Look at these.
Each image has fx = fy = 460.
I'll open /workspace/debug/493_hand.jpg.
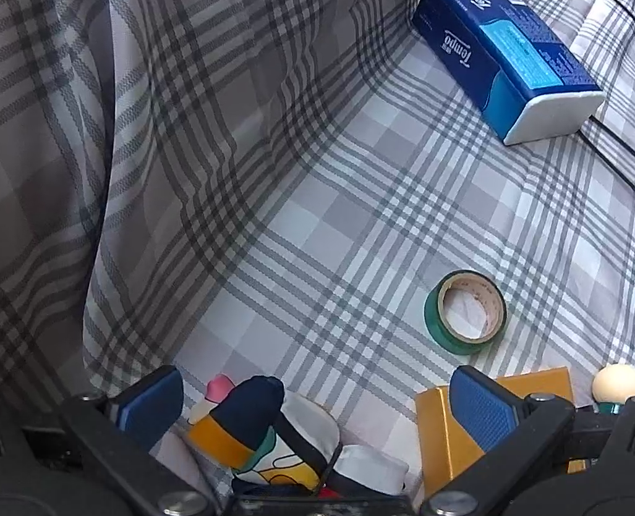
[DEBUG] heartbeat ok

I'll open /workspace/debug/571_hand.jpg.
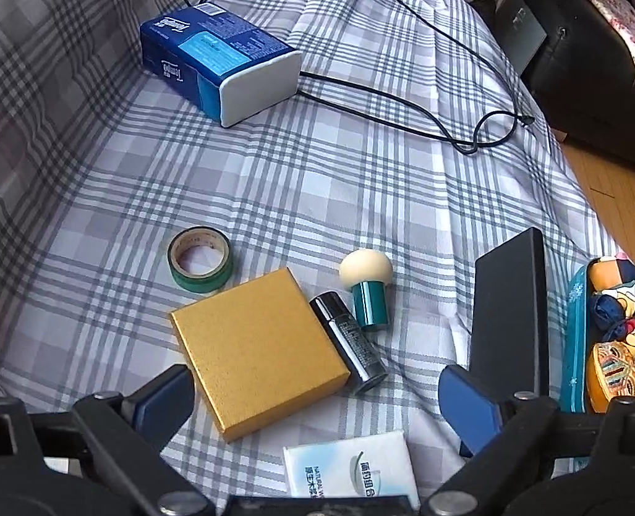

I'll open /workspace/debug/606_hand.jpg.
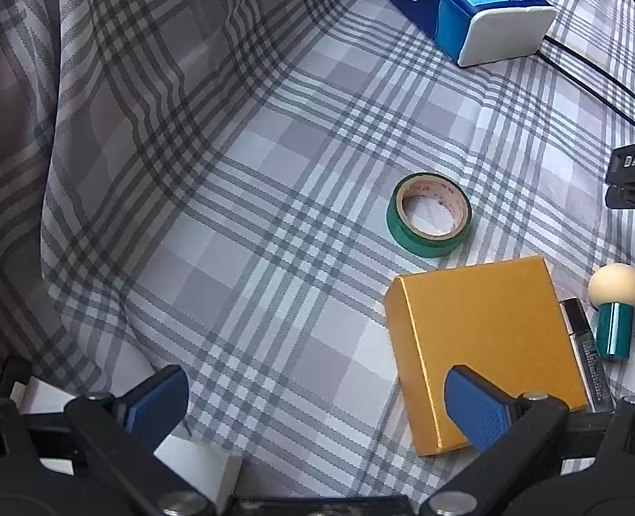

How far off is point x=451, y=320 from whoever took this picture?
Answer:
Roughly 209mm.
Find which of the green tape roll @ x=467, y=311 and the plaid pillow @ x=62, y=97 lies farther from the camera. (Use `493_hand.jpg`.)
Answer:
That would be the green tape roll.
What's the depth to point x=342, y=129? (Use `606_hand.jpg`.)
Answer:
Somewhere near 298mm.
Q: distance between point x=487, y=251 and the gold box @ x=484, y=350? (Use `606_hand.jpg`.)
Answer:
roughly 82mm
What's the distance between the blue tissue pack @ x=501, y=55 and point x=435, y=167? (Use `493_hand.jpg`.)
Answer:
104mm
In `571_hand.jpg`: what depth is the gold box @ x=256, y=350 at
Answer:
That's 275mm.
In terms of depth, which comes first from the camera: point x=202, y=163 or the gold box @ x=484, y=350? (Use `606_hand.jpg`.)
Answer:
The gold box @ x=484, y=350, I think.
